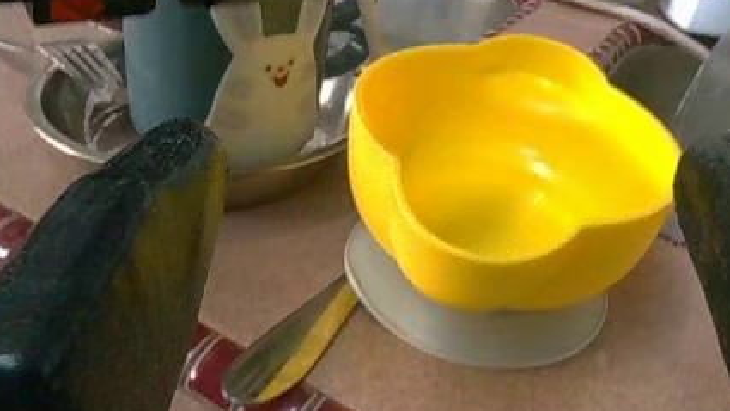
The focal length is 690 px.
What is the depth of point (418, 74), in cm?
25.8
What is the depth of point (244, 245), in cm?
26.0
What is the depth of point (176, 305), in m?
0.080
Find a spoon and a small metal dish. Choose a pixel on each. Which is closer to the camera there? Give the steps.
Spoon: pixel (292, 341), depth ≈ 21.9 cm
Small metal dish: pixel (277, 169), depth ≈ 26.0 cm
Comparison: 21.9 < 26.0
Closer to the camera: spoon
